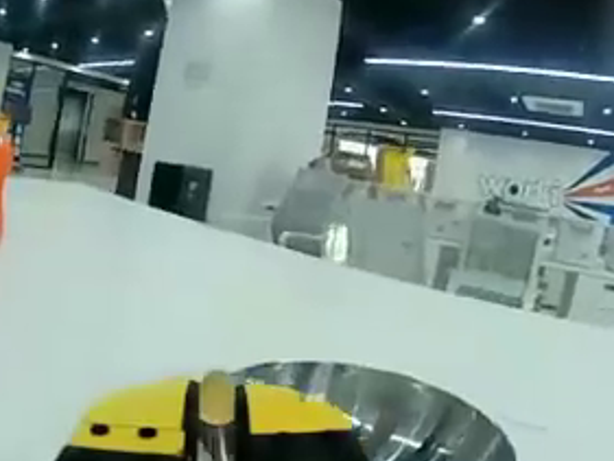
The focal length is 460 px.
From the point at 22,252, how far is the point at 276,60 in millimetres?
2835

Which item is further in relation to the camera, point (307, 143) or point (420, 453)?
point (307, 143)

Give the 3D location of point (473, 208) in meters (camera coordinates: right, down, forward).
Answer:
(0.886, -0.091, 2.347)

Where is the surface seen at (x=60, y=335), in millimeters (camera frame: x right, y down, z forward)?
(-279, 132, 475)

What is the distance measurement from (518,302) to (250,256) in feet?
5.41

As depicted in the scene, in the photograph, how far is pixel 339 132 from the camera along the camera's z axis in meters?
6.10

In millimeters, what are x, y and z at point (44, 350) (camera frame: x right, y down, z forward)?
(-271, 140, 427)

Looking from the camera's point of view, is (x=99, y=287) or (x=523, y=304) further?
(x=523, y=304)

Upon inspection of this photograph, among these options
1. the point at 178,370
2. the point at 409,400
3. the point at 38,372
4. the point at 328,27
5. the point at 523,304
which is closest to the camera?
the point at 409,400

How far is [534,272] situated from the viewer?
2.15 meters

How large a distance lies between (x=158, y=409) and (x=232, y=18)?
3473 millimetres

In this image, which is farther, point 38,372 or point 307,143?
point 307,143

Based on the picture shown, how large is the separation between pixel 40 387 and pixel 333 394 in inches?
10.27

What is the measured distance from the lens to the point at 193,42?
329.1 cm

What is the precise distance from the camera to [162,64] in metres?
3.42

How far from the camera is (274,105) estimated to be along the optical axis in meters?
3.31

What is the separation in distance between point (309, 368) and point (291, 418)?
260mm

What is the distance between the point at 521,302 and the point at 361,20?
347.5 centimetres

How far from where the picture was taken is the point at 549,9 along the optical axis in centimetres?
349.0

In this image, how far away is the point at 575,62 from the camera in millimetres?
4376

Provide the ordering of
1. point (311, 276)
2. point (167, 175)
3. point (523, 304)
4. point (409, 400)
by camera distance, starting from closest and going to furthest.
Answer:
point (409, 400) → point (311, 276) → point (523, 304) → point (167, 175)

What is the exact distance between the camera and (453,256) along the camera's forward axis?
239.1 centimetres

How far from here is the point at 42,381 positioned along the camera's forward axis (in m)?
0.37
